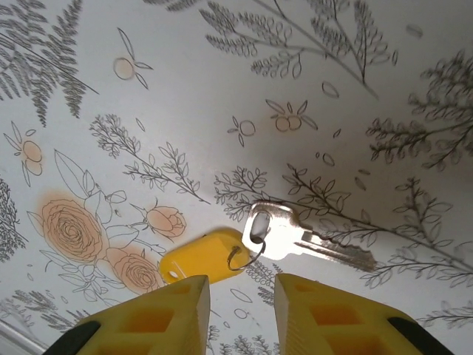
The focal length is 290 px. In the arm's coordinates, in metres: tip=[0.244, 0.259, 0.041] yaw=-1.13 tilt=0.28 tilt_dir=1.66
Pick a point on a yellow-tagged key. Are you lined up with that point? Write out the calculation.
Yellow-tagged key: pixel (202, 257)
Going straight down, the gripper lands at: (259, 239)
Gap right in the picture ≈ -0.026 m
Gap up in the picture ≈ -0.012 m
Picture right, in the arm's axes = (cos(yaw), sin(yaw)) = (cos(-1.13), sin(-1.13)) = (0.427, -0.904)
Picture up, in the arm's axes = (-sin(yaw), cos(yaw)) = (0.904, 0.427)
Move = gap right · picture right + gap up · picture up = -0.026 · (0.427, -0.904) + (-0.012) · (0.904, 0.427) = (-0.022, 0.018) m
Goal = tip + move = (0.244, 0.259) + (-0.022, 0.018) = (0.222, 0.277) m
Length of the move = √((-0.022)² + 0.018²) = 0.028 m
Lined up (within 0.02 m)? 0.028 ≥ 0.02, so no
